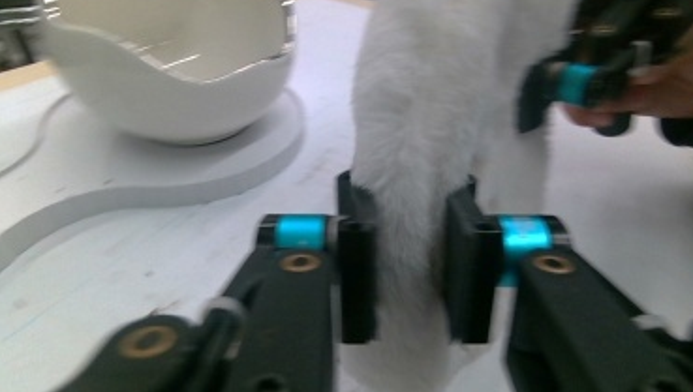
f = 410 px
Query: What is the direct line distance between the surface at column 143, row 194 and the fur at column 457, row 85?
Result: about 0.201 meters
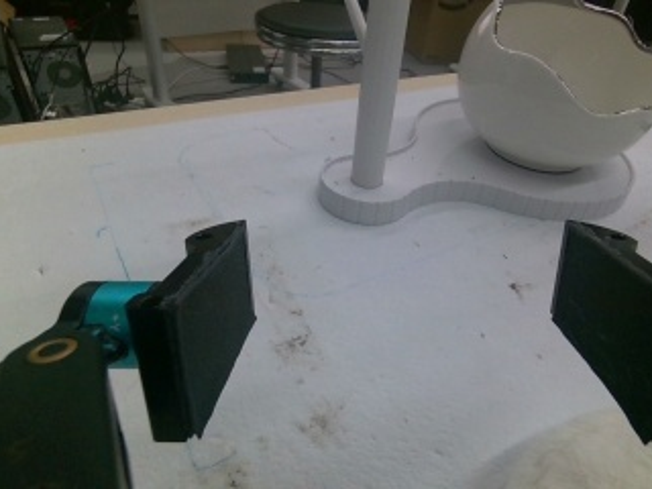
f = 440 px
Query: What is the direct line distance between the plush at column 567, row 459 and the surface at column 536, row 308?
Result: about 0.078 meters
